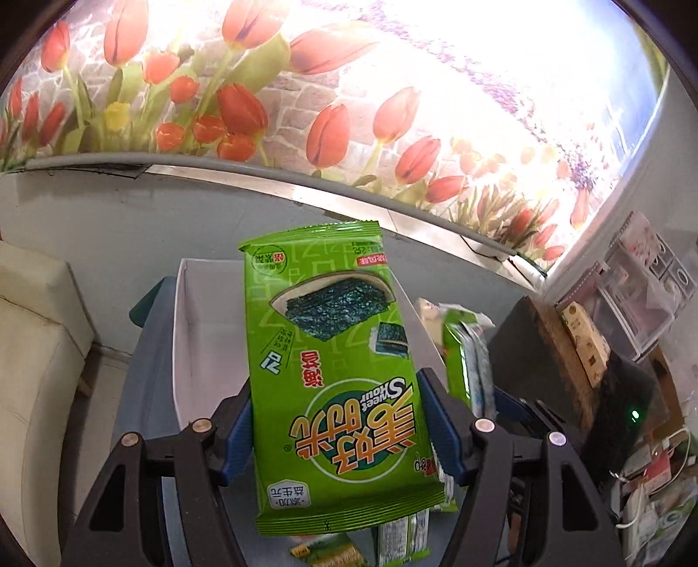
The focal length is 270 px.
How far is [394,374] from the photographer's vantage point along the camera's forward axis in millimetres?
107

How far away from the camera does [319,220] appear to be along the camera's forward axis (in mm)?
445

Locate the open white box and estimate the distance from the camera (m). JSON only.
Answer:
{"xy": [205, 314], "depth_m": 0.331}

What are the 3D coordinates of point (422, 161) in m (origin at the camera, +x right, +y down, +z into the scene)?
(0.125, -0.223, 0.374)

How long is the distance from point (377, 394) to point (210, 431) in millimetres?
65

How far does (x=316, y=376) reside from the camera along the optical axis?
104 mm

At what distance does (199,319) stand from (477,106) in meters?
0.523

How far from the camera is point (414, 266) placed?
54.1cm

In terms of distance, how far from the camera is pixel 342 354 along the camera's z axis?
0.109 metres

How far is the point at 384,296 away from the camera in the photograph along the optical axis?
122 mm

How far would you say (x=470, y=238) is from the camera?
0.515m

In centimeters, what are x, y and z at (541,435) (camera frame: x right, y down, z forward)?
(16.4, 11.2, 15.8)

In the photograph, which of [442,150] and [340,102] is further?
[442,150]

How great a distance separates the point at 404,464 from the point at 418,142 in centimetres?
40.9

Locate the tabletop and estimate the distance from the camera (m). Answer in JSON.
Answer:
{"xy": [148, 349], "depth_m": 0.285}

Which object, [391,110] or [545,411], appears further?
[391,110]

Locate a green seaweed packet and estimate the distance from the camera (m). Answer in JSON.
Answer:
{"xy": [332, 380], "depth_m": 0.104}

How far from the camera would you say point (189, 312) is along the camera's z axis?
0.312 meters

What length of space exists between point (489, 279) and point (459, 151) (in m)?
0.346

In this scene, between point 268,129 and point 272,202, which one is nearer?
point 268,129
